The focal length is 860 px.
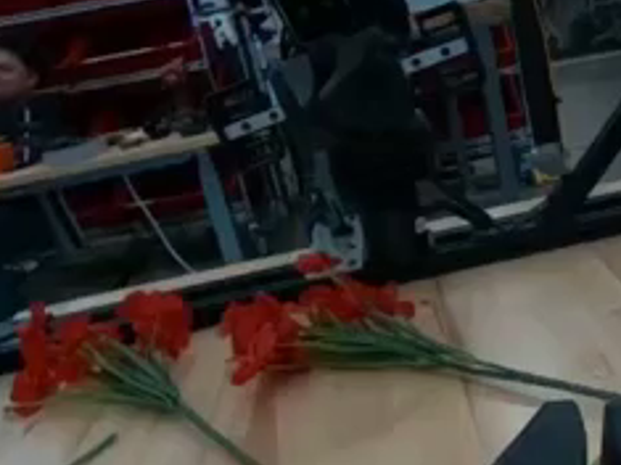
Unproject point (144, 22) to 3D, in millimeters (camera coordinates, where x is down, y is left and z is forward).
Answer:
(-911, 688, 4111)

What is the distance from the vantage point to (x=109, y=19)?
4123 mm

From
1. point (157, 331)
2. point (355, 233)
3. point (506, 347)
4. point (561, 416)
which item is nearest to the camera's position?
point (561, 416)

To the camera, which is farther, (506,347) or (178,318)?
(178,318)

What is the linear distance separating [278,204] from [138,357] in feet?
9.931

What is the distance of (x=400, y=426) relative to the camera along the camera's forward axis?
0.506 meters

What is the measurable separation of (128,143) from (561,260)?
8.346 ft

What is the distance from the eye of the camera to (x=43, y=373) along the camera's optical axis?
70.0 centimetres

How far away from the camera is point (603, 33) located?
4.841 m

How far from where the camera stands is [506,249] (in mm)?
746

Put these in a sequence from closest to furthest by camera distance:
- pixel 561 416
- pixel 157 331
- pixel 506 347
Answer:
pixel 561 416 → pixel 506 347 → pixel 157 331

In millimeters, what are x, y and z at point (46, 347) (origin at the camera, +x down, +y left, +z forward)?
(88, 191, 702)

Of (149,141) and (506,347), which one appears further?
(149,141)

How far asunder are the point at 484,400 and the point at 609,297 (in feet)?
0.520

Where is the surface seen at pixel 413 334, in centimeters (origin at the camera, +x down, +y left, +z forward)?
(7.2, -7.3, 60.3)

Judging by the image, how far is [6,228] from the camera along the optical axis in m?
3.595

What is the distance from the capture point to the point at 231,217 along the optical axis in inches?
127.80

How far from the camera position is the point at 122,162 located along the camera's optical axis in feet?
9.504

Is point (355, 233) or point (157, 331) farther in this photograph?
point (355, 233)

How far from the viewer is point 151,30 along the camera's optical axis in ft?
13.502

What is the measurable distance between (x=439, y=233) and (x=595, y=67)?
14.680 feet

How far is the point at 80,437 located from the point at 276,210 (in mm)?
3082

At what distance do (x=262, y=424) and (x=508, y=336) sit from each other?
175 mm
